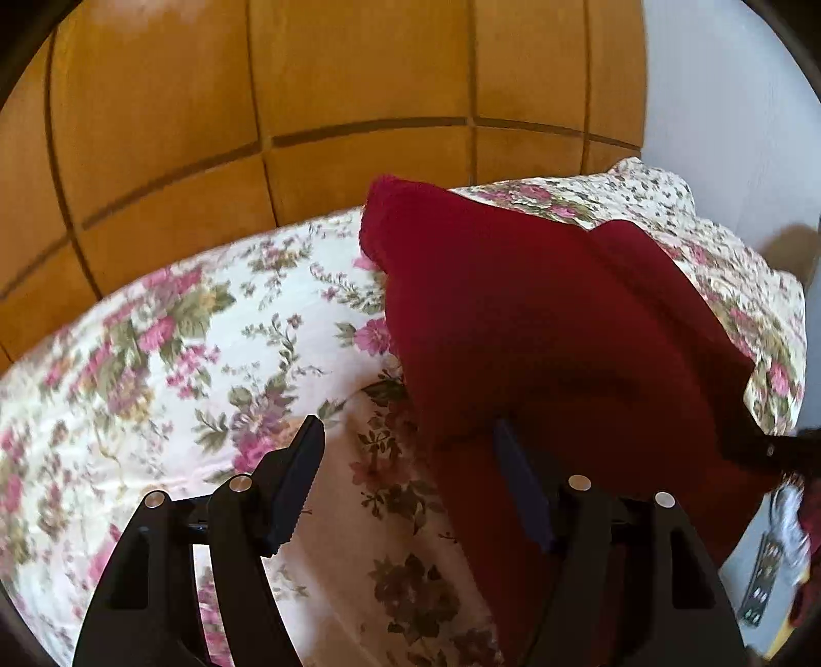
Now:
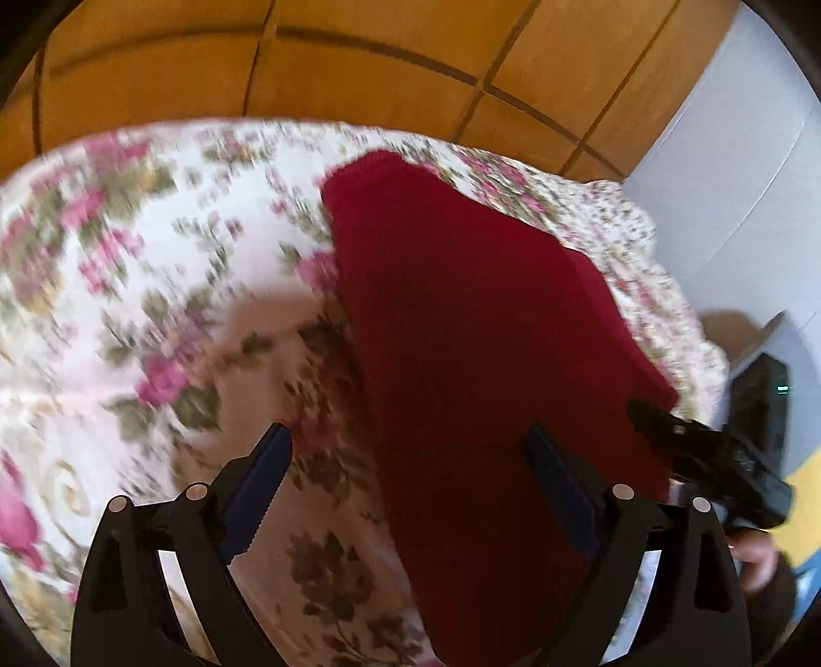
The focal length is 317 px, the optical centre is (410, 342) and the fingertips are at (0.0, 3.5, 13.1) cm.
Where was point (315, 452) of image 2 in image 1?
[391, 487]
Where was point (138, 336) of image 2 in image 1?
[229, 423]
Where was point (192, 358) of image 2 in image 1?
[275, 429]
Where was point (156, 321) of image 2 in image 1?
[242, 408]
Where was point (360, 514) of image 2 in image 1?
[439, 535]
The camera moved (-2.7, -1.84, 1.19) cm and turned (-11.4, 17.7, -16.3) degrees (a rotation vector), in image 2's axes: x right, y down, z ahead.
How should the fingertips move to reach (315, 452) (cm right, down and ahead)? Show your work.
Match in image 1: (391, 487)
Lens distortion: small
Without the rotation = (391, 487) rotated by (11.4, -17.7, 16.3) degrees = (260, 400)
Disparity in x = 260 − 315 = -55 px
Pixels from centre = 260 − 410 = -150 px
Depth = (focal length × move right − pixels from centre × move ahead) / disparity = (317 × (-2.7) − (-150) × 1.19) / (-55) = (-855.9 − (-178.5)) / (-55) = -677.4 / (-55) = 12.3 cm
Right of the camera ≈ -4.0 cm
Down from the camera ≈ 4.6 cm
From the fingertips = (right, down, depth) − fingertips = (-4.0, 4.6, 12.3) − (0.0, 3.5, 13.1) = (-4.0, 1.1, -0.8) cm
Between the fingers? maybe
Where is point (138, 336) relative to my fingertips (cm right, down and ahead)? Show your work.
Match in image 1: (229, 423)
Lens distortion: too large to triangulate
Estimated depth ≈ 12.4 cm
Right of the camera ≈ -14.7 cm
Down from the camera ≈ -0.4 cm
From the fingertips = (right, down, depth) − fingertips = (-14.7, -0.4, 12.4) − (0.0, 3.5, 13.1) = (-14.7, -3.9, -0.7) cm
Between the fingers? no
